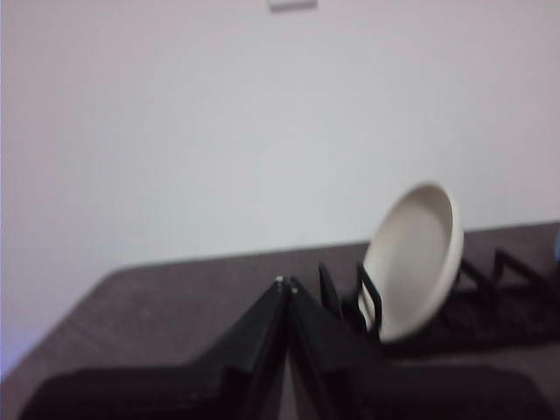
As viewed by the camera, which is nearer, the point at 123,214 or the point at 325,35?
the point at 325,35

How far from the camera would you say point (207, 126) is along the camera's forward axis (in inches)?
29.83

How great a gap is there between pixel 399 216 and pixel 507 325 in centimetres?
18.3

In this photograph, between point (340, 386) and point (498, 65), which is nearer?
point (340, 386)

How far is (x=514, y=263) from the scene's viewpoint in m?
0.532

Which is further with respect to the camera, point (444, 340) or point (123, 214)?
point (123, 214)

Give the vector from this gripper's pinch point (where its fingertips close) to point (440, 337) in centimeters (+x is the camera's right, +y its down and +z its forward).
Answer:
(17.8, 12.0, 32.9)

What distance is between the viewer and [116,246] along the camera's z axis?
0.804 metres

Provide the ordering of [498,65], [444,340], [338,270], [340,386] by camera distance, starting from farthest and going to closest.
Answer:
1. [498,65]
2. [338,270]
3. [444,340]
4. [340,386]

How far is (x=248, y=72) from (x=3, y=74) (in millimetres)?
438

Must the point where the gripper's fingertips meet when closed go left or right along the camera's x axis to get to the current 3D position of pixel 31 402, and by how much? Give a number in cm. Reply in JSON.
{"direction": "left", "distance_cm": 3.4}

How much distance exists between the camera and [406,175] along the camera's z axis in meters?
0.809

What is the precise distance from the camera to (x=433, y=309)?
0.410 meters

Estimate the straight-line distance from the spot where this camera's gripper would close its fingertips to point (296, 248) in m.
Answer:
0.701

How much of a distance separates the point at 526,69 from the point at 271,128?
504 millimetres

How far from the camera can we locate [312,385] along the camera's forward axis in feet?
0.276

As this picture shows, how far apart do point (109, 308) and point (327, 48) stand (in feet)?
1.941

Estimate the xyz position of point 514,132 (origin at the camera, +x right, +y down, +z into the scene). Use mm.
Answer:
(455, -156, 800)

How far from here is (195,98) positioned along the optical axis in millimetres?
744

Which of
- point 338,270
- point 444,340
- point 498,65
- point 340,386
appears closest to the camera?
point 340,386

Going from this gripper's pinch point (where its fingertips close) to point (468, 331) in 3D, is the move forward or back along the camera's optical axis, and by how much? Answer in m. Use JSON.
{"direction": "forward", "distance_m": 0.336}

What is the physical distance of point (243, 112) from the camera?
0.756 m

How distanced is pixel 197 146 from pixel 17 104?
1.075 feet

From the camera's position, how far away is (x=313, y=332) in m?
0.093

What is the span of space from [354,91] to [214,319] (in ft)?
1.598

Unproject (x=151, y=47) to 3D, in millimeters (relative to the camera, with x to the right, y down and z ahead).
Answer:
(-242, -293, 718)

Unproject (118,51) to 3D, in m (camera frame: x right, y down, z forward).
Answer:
(-0.301, -0.286, 0.716)
